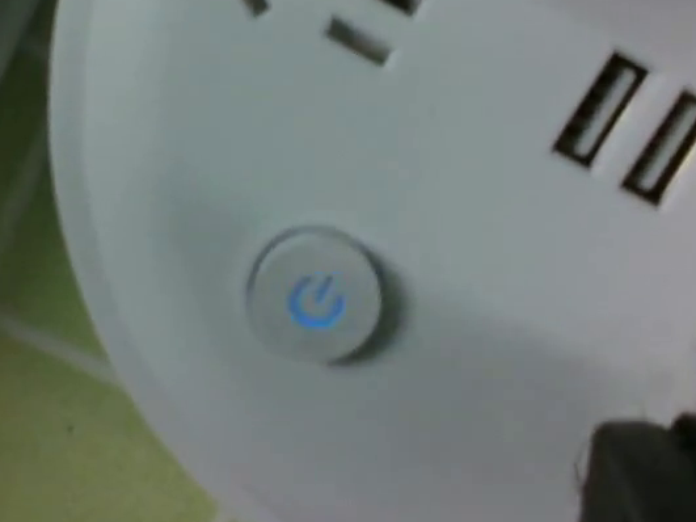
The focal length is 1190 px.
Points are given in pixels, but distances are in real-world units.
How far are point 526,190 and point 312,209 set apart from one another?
0.078 feet

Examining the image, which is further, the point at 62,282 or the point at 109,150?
the point at 62,282

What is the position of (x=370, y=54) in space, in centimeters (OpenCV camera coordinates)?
(0.2, -2.3, 13.2)

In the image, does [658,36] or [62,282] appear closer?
[658,36]

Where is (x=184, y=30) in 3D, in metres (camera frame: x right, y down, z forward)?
(-0.018, -0.026, 0.131)

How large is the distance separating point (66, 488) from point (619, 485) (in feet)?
0.330

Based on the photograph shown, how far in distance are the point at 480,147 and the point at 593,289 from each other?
0.021 metres

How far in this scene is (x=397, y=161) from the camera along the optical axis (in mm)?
134

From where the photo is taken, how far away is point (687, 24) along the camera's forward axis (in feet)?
0.430

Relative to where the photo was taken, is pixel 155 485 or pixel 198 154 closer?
pixel 198 154

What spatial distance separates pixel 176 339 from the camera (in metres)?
0.140

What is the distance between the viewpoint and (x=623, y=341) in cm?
13.9

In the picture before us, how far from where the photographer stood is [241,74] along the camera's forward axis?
132mm

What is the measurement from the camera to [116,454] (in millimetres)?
175

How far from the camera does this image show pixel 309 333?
0.446 feet

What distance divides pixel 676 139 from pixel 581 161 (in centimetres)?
1.0

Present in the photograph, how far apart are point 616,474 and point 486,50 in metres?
0.050

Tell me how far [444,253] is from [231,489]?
0.040m

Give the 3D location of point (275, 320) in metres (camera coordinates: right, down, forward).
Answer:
(-0.008, 0.007, 0.136)

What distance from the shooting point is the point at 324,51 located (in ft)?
0.431

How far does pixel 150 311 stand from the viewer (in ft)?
0.457
